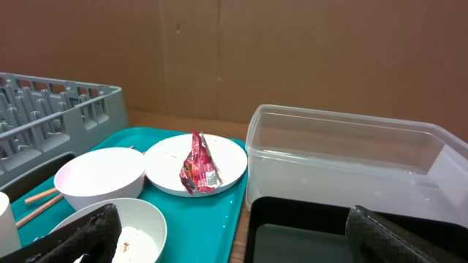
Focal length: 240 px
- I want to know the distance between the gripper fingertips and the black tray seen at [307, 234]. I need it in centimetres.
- 25.7 cm
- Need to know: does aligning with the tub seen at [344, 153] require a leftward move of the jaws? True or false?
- false
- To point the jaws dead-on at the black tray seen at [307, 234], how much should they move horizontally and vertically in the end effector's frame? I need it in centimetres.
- 9.8 cm right and 18.1 cm down
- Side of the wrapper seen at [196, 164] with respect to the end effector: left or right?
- left
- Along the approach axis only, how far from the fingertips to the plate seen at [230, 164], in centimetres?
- 29.8 cm
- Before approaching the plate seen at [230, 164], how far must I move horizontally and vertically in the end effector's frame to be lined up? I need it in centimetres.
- 0.4 cm left and 16.6 cm down
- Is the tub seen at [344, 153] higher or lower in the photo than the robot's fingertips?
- higher
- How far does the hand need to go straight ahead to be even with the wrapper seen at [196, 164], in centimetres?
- 25.4 cm
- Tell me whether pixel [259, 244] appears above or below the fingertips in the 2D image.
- below
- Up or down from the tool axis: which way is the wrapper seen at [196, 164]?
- down
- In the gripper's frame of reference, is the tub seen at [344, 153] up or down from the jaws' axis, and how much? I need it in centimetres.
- 16.7 cm down
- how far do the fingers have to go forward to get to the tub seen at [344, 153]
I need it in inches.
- 13.4 in
